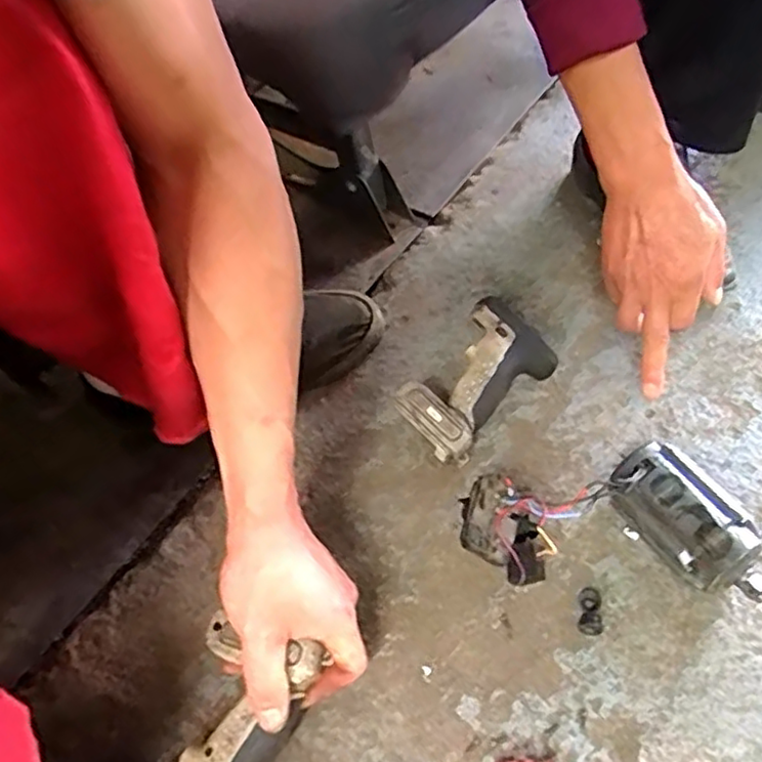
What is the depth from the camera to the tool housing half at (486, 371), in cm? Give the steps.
Opposite edges: (419, 433), (529, 324)
Physical size across the line of sight ≈ 14.3 cm
Size in the image = √((529 − 419)² + (433 − 324)²) = 155 px
Focal length ≈ 670 px
Depth = focal length × physical size / size in the image = 670 × 14.3 / 155 = 61.8 cm
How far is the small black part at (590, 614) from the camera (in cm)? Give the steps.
Opposite edges: (590, 586), (590, 635)
Physical size across the line of sight ≈ 3.8 cm
Size in the image = 635 − 586 = 49 px
Depth = focal length × physical size / size in the image = 670 × 3.8 / 49 = 52.0 cm
